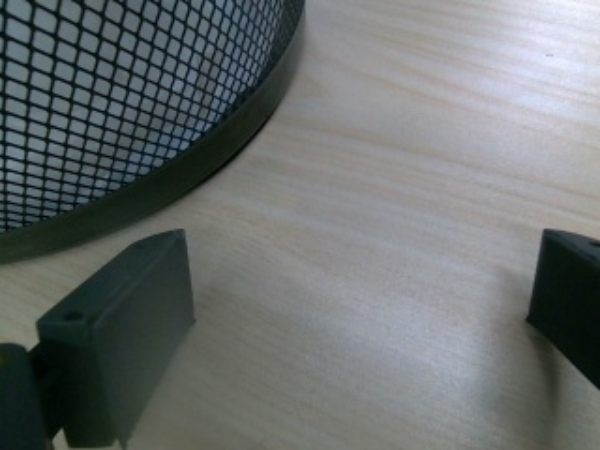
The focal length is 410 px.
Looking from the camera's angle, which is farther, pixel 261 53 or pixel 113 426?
pixel 261 53

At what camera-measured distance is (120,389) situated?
7.6cm

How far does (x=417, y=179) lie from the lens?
0.522 feet

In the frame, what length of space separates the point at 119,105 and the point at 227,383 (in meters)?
0.120

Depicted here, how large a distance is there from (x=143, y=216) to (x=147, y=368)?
8.7cm

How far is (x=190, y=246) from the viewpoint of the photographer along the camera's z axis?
0.157 meters

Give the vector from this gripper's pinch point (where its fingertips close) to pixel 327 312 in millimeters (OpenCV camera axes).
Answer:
(-6, 21, 28)

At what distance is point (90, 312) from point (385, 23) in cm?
19.1

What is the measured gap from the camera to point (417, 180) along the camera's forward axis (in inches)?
6.25

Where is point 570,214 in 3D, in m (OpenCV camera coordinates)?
(0.102, -0.004, 0.146)

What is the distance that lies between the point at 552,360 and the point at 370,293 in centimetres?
6.2

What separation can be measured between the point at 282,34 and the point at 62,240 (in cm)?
12.1

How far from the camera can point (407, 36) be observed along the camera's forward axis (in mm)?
196

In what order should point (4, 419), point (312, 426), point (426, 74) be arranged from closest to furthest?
1. point (4, 419)
2. point (312, 426)
3. point (426, 74)

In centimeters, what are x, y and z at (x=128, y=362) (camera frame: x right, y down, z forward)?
(-3.2, 2.6, 7.8)

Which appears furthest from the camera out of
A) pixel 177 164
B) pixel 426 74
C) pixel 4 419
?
pixel 426 74

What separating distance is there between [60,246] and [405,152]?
13.9 centimetres

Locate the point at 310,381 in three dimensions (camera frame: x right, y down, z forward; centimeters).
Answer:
(0.3, 5.0, 13.0)

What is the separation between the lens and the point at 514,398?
0.398 feet

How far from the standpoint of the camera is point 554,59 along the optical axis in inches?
7.13

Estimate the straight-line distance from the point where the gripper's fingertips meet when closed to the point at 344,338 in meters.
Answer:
0.037

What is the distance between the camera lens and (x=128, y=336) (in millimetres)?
78

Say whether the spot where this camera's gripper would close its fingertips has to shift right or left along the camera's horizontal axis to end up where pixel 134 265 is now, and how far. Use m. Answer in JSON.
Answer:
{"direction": "left", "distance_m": 0.050}

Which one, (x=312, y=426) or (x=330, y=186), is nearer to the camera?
(x=312, y=426)

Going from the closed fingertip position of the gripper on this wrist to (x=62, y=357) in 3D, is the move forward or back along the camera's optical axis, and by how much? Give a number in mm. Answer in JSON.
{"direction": "back", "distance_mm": 42}

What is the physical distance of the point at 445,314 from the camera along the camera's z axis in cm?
13.5
